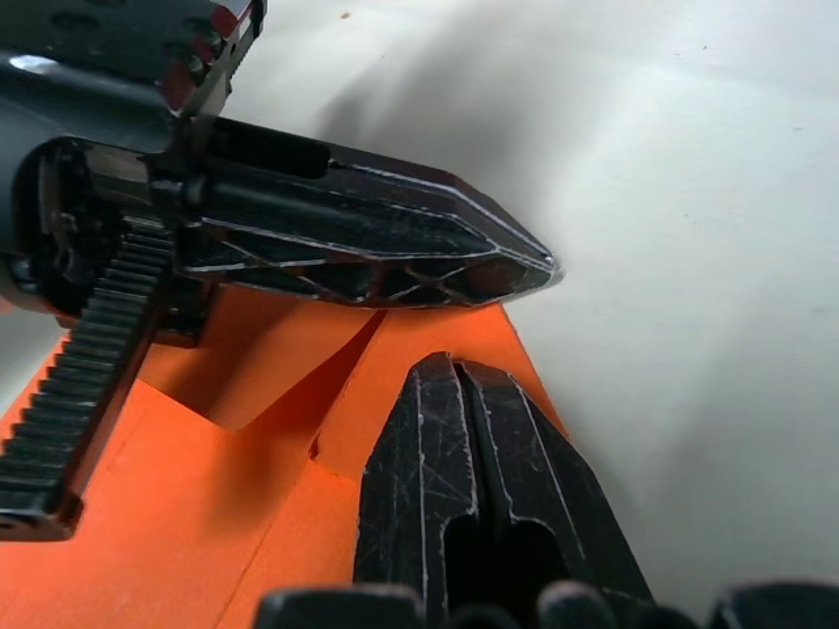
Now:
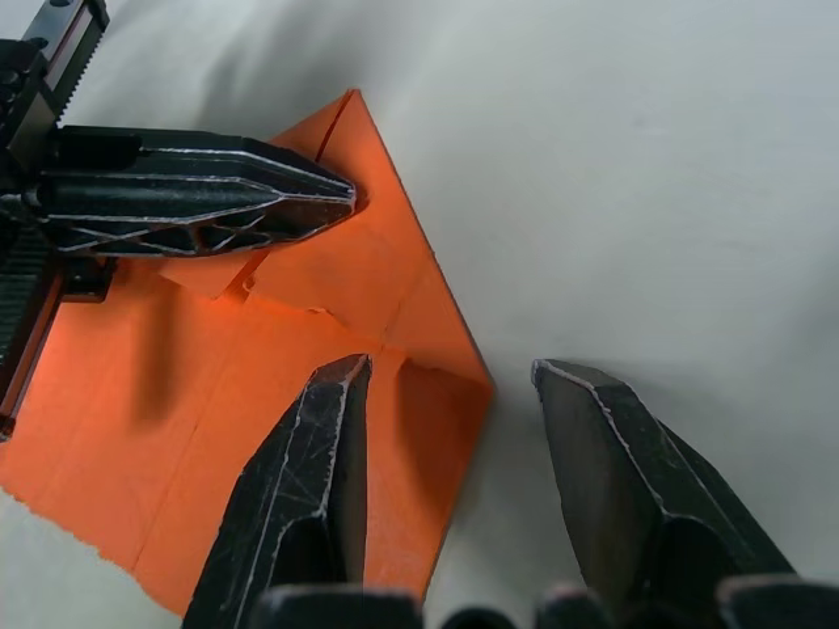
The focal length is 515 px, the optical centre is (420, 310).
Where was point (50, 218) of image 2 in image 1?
moved
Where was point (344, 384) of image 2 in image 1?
on the gripper
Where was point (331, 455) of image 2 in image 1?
on the gripper
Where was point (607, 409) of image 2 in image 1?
on the gripper
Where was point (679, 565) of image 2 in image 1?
on the gripper
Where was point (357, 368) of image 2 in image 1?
on the gripper
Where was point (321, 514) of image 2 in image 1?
on the gripper
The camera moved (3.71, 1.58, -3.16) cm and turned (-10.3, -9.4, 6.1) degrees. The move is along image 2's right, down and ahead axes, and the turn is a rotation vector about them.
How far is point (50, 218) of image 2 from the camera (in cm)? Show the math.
Same point in image 1: it moved, so can't triangulate
Depth by eye ~ 11.8 cm
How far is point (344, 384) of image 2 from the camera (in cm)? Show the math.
Same point in image 1: it moves with the camera, so can't triangulate
Depth by eye ~ 8.0 cm
